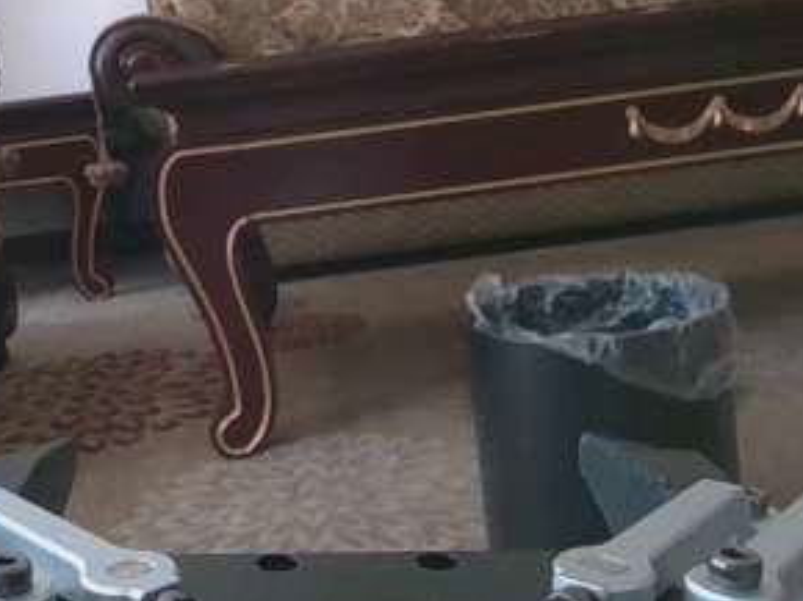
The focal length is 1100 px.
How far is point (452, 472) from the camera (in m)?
1.288
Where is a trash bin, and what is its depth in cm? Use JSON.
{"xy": [618, 353], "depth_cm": 83.6}
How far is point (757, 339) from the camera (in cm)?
163.7
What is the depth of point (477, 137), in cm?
139.6
